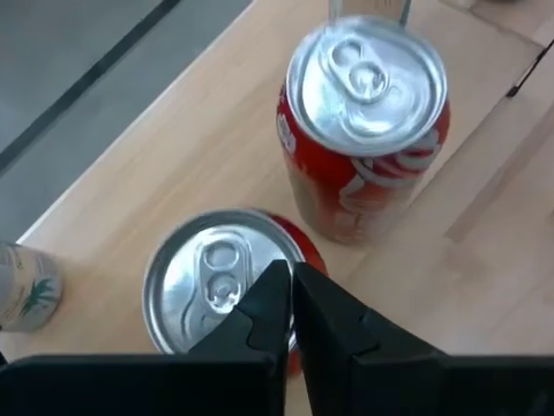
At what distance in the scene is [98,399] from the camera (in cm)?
3.5

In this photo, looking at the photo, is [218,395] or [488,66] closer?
[218,395]

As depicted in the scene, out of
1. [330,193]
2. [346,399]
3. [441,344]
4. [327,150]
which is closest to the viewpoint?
[346,399]

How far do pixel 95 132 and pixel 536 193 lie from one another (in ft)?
4.740

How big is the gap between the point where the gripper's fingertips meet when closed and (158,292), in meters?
0.044

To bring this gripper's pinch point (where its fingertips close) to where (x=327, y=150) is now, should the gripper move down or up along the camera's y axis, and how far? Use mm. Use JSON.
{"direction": "up", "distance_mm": 39}

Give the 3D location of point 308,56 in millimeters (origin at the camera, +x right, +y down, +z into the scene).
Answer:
(11, -53, 132)

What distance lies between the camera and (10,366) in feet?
0.110

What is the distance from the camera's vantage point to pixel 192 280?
12.0cm

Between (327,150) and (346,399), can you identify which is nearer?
(346,399)

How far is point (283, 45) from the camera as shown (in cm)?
29.1

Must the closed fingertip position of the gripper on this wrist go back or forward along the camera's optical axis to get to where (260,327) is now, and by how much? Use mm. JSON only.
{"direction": "back", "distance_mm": 44}

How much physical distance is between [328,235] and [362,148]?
0.103m

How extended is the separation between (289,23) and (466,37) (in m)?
0.130

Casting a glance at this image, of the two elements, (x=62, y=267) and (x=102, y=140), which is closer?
(x=62, y=267)

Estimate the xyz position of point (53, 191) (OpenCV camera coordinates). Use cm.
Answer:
(-82.8, -6.2, 133.4)

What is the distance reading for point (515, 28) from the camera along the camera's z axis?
317 mm

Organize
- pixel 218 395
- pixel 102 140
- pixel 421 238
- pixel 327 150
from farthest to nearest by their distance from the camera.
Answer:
pixel 102 140
pixel 421 238
pixel 327 150
pixel 218 395

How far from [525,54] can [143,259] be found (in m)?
0.293

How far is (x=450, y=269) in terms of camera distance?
0.873 feet

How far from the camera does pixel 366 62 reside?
12.8 centimetres

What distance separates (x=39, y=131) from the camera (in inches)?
56.37

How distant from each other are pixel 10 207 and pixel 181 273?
1562 mm

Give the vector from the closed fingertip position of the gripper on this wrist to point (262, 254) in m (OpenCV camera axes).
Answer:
(-0.009, -0.005, 0.013)

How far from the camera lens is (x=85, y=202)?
27.3cm

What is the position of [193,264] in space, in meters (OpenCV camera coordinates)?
(-0.027, 0.018, 0.121)

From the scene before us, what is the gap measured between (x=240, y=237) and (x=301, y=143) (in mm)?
39
